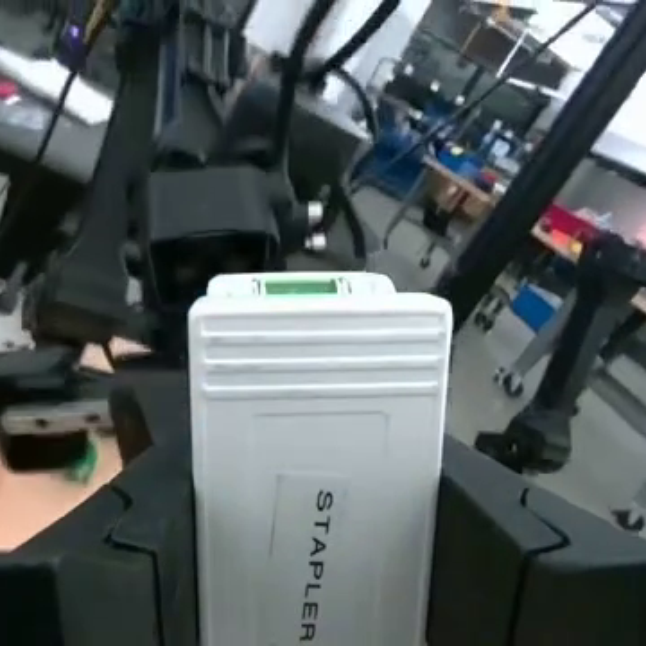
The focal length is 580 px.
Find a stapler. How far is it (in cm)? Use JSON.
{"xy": [318, 447], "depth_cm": 7.7}
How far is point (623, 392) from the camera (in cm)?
354.2
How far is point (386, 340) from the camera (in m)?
0.074
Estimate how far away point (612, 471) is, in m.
3.380
